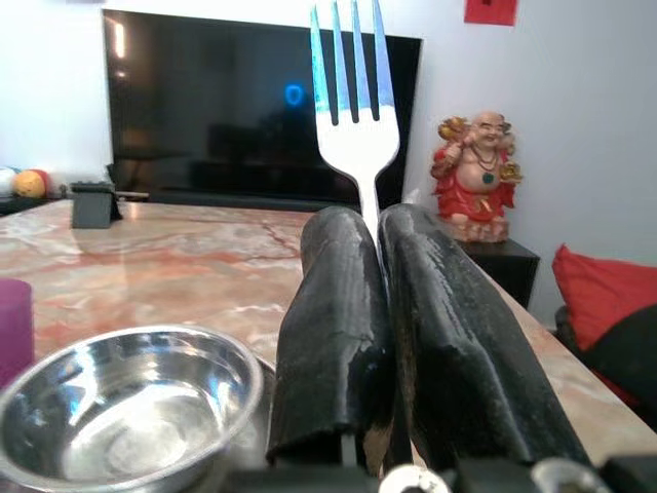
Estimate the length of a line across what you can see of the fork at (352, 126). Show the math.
Real span: about 2.3 cm
Edges: (318, 130), (396, 122)
Span in pixels = sqrt((396 - 318)^2 + (130 - 122)^2) = 78 px
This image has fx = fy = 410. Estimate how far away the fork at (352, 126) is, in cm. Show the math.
Depth = focal length * real span / span in pixels = 410 * 2.3 / 78 = 12.1 cm
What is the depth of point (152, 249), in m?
0.667
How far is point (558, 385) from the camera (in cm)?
39.1
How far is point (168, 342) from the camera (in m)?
0.316
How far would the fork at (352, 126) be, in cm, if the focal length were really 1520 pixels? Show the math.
Depth = focal length * real span / span in pixels = 1520 * 2.3 / 78 = 44.8 cm
